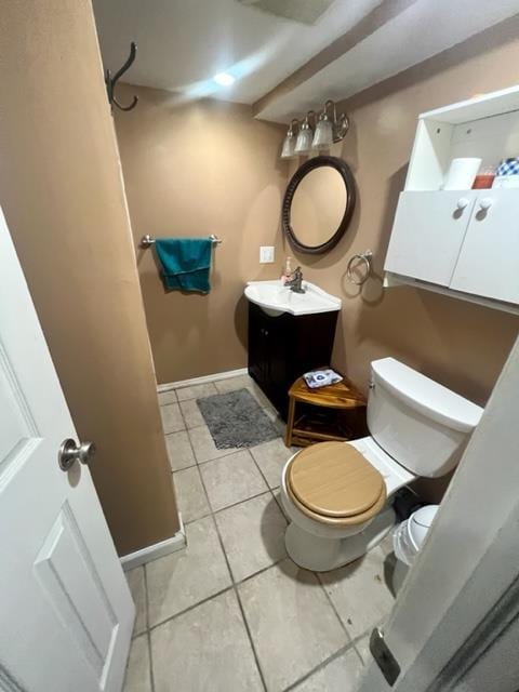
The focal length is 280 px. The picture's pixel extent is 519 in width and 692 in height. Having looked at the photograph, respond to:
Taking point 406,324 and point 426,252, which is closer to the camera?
point 426,252

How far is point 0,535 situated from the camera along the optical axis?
43 centimetres

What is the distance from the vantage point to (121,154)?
68.2 inches

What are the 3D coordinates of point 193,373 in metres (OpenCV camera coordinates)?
(-0.59, 0.25, 2.50)

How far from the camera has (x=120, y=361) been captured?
33.2 inches

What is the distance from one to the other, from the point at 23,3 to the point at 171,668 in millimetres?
1792

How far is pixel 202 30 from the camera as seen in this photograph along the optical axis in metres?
1.18

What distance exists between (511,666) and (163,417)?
6.80ft

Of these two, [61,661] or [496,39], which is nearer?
[61,661]

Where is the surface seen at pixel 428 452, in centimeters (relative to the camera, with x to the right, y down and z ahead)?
(68, 43, 112)

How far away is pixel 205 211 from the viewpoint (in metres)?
2.05

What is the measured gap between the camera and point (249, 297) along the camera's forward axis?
6.83ft

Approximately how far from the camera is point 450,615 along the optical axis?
361mm

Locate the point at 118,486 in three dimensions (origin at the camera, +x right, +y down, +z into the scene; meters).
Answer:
(-0.51, 0.51, 1.03)

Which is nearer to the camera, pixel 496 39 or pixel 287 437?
pixel 496 39

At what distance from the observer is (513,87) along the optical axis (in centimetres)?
88

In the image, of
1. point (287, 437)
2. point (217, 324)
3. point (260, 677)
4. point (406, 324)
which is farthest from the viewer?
point (217, 324)

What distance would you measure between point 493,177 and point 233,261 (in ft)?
5.44

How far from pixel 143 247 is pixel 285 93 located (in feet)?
4.16

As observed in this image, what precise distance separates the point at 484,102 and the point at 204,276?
1728 mm

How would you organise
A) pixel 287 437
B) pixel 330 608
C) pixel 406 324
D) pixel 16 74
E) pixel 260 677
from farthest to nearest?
pixel 287 437, pixel 406 324, pixel 330 608, pixel 260 677, pixel 16 74

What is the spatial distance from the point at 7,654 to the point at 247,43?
79.8 inches

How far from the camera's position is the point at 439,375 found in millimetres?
1284
